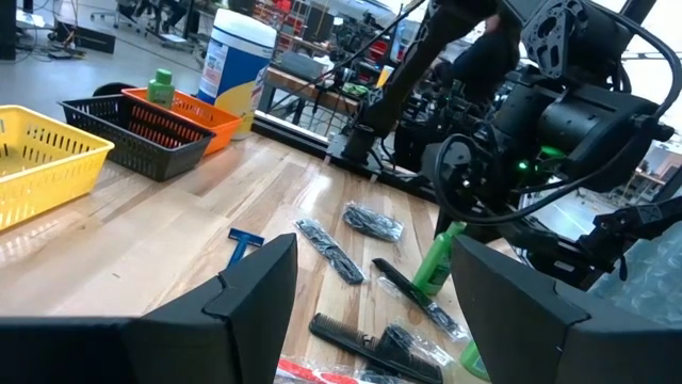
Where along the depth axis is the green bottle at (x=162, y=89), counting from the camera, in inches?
20.6 in.
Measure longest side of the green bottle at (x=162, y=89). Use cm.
Approximately 5.3 cm.
